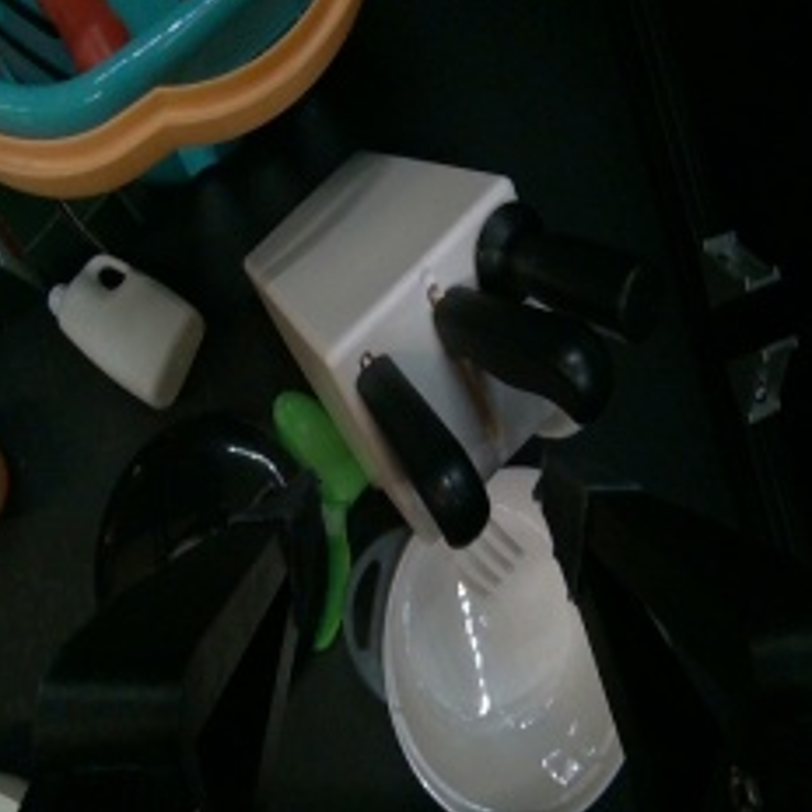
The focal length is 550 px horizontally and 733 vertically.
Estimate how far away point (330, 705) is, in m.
0.282
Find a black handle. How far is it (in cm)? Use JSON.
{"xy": [442, 470], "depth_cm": 12.3}
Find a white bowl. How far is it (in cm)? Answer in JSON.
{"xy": [498, 701], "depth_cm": 28.3}
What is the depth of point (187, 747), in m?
0.071
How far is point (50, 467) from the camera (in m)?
0.278
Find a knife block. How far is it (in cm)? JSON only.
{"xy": [351, 274], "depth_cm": 18.5}
